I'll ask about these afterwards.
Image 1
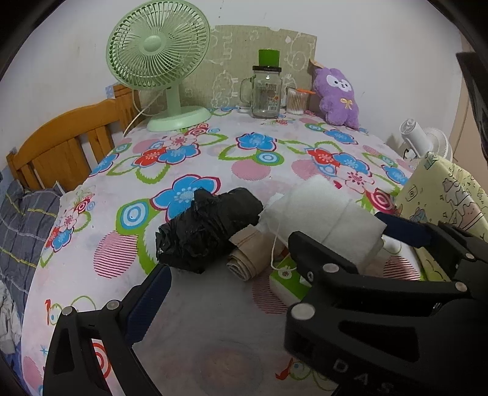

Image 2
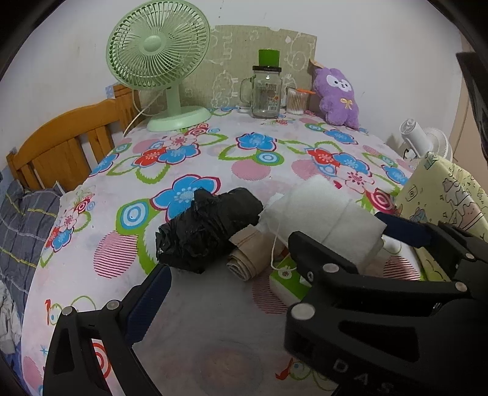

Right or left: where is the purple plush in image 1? Right.
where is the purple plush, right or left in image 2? Right.
